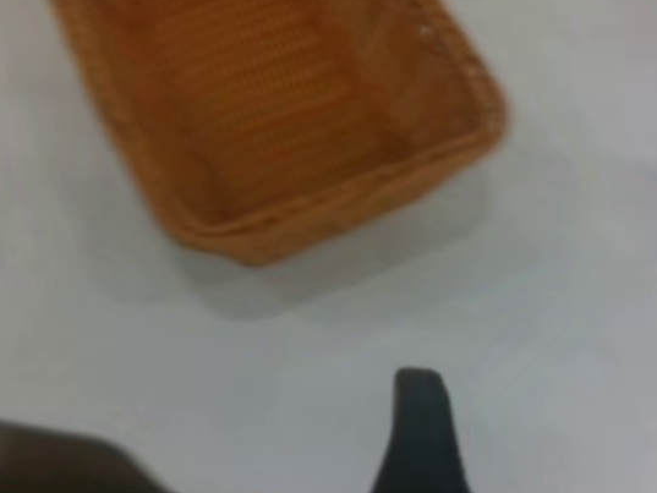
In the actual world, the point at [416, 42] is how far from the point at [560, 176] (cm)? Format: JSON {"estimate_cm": 12.9}
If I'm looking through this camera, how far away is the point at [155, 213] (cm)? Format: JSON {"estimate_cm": 36.0}
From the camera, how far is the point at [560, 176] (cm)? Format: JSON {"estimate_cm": 48.0}
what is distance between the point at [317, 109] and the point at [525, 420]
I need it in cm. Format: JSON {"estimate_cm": 23.1}
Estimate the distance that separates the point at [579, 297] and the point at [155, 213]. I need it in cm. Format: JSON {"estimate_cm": 25.0}
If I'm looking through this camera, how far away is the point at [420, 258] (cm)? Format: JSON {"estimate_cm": 45.4}
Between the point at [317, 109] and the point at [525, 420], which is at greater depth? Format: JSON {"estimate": "point at [317, 109]"}
